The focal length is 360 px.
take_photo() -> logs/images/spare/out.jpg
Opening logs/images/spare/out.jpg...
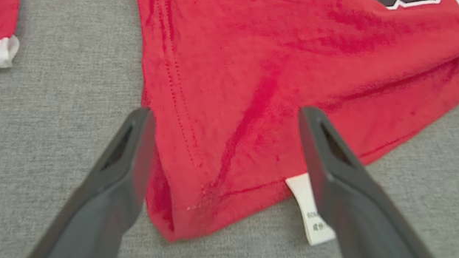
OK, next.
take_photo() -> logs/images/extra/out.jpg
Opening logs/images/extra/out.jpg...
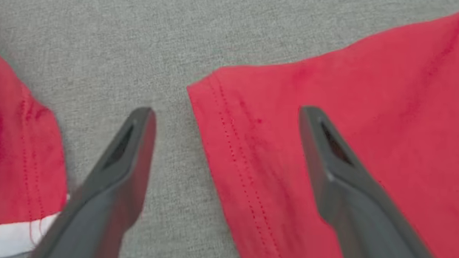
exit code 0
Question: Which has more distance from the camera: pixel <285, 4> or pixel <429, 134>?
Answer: pixel <285, 4>

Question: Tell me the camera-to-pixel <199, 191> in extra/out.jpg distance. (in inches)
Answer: 7.1

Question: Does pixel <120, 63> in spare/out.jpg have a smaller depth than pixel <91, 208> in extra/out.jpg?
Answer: No

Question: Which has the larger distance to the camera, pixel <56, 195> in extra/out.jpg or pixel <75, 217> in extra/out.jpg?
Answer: pixel <56, 195> in extra/out.jpg

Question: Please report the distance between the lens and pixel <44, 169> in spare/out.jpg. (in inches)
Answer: 6.5

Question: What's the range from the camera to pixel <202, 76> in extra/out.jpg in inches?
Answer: 8.1

